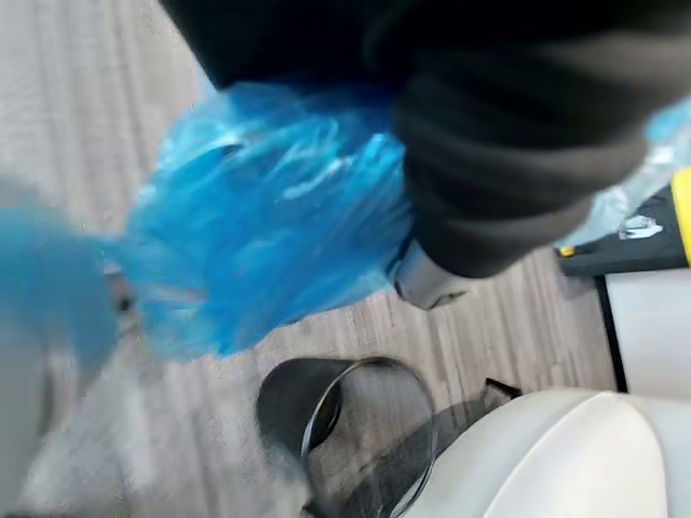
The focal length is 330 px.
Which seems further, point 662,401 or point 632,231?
point 632,231

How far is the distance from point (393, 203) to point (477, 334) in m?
1.018

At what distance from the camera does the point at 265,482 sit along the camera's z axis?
58.0 cm

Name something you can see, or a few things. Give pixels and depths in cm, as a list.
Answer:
- blue bag (270, 228): 9.2 cm

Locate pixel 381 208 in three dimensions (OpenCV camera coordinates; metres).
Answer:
(0.007, -0.016, 0.088)

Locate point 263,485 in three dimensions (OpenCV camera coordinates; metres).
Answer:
(-0.166, 0.386, 0.580)

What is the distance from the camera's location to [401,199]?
8.6 cm

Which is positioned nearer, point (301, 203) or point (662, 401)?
point (301, 203)

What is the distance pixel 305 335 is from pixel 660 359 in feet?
4.918

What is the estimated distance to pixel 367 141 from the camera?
0.080 meters

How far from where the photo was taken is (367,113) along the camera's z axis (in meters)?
0.078

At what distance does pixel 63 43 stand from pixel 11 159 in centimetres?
20.0

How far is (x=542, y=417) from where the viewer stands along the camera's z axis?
0.621 meters

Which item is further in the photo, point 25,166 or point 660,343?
point 660,343

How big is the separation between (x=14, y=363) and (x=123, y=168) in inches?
16.73

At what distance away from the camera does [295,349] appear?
659 millimetres

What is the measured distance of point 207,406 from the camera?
21.12 inches

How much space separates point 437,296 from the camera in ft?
0.327
